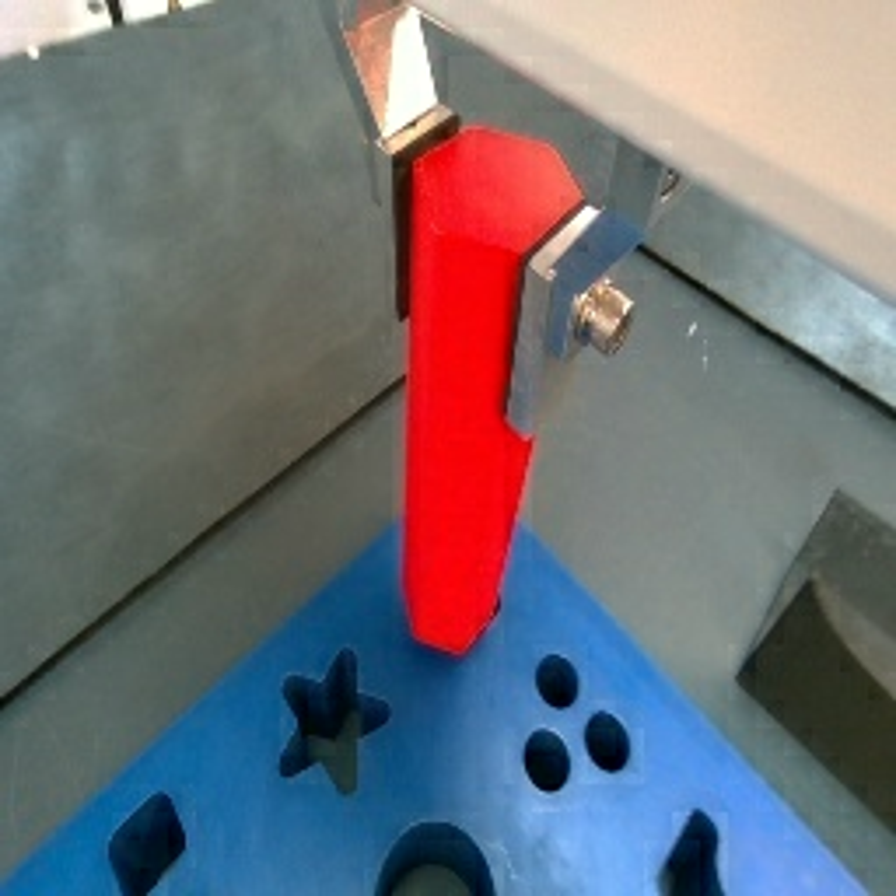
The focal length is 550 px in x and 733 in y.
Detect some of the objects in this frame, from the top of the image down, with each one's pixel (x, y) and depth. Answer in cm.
1. dark gray block: [820, 663]; 24.6 cm
2. blue shape sorting board: [554, 757]; 22.5 cm

